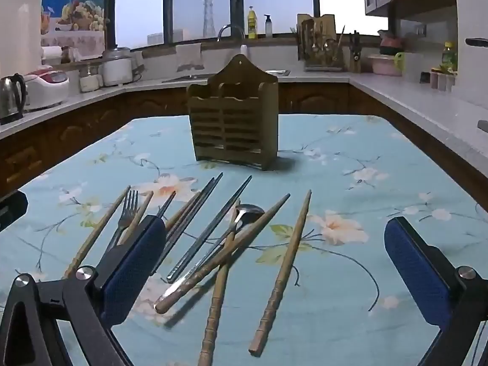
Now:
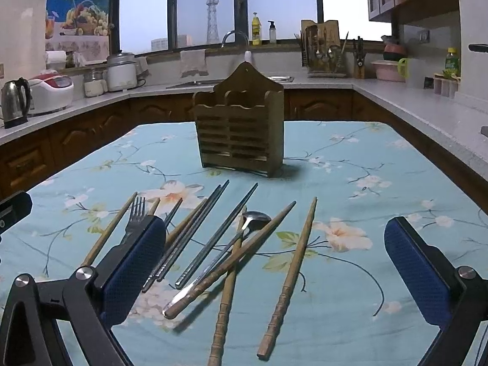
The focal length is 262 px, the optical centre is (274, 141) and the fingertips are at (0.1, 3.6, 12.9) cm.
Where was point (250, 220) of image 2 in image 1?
[244, 213]
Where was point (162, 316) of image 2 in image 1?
[154, 311]
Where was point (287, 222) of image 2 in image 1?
[281, 215]
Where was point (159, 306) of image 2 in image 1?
[150, 301]
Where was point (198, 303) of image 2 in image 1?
[190, 298]
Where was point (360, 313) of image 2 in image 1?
[356, 309]
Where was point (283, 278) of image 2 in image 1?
[276, 272]
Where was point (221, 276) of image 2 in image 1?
[213, 269]
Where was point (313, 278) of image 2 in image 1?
[307, 271]
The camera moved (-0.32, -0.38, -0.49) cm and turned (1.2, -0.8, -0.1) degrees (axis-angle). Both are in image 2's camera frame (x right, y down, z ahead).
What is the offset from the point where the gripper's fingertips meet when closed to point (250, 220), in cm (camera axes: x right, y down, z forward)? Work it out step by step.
Same point in image 1: (244, 213)
Lens distortion: small
With the camera's turn undone = (244, 213) rotated by (-1.2, 0.8, 0.1) degrees = (247, 219)
Parallax in x = 247 − 250 = -3 px, too small to triangulate
Depth by eye ≈ 30.4 cm
Right of the camera ≈ -2.8 cm
Down from the camera ≈ 9.5 cm
From the fingertips = (right, down, depth) − fingertips = (-2.8, 9.5, 30.4) − (0.1, 3.6, 12.9) = (-2.9, 5.9, 17.5) cm
Between the fingers? no
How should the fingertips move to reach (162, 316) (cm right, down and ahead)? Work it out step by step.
Same point in image 1: (154, 311)
Lens distortion: too large to triangulate
Depth by eye ≈ 16.4 cm
Right of the camera ≈ -9.1 cm
Down from the camera ≈ 14.3 cm
From the fingertips = (right, down, depth) − fingertips = (-9.1, 14.3, 16.4) − (0.1, 3.6, 12.9) = (-9.2, 10.7, 3.5) cm
Between the fingers? no
